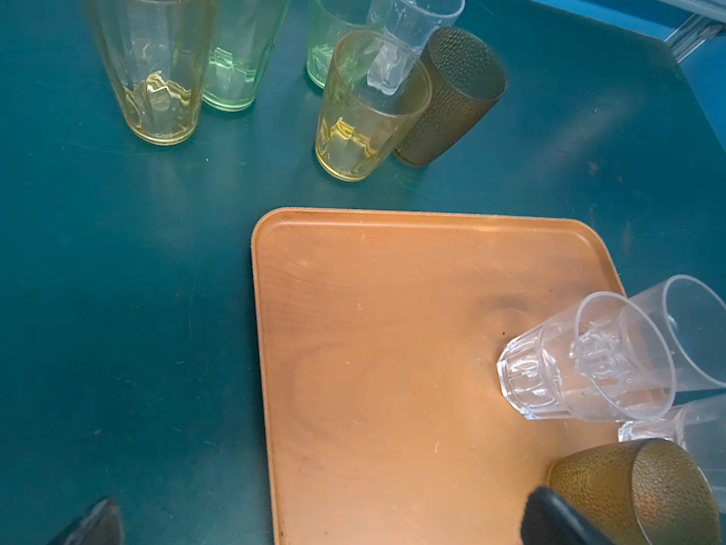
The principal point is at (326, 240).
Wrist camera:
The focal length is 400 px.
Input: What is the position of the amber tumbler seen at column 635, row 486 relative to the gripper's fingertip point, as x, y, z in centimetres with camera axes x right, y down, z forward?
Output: (19.8, 6.8, 15.5)
